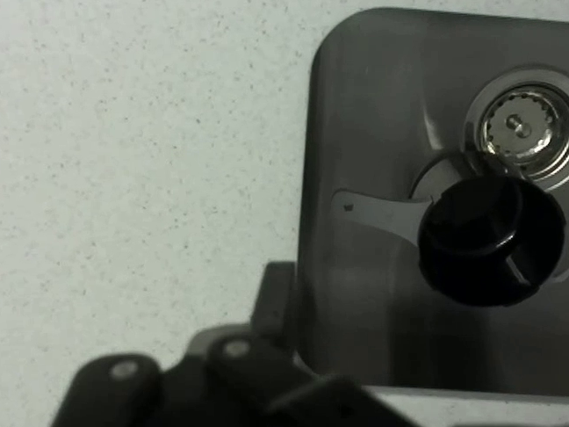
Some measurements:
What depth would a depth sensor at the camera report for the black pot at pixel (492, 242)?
The camera is 19.7 inches from the black pot at pixel (492, 242).
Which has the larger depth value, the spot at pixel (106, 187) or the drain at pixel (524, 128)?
That would be the drain at pixel (524, 128).
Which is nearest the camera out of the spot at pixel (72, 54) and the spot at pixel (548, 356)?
Closer: the spot at pixel (72, 54)
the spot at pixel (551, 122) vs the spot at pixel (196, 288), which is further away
It's the spot at pixel (551, 122).
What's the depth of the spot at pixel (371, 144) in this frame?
Roughly 21.0 inches.
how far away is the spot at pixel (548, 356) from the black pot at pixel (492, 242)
The distance is about 6.4 inches.
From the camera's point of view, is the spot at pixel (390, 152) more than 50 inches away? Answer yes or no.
No.
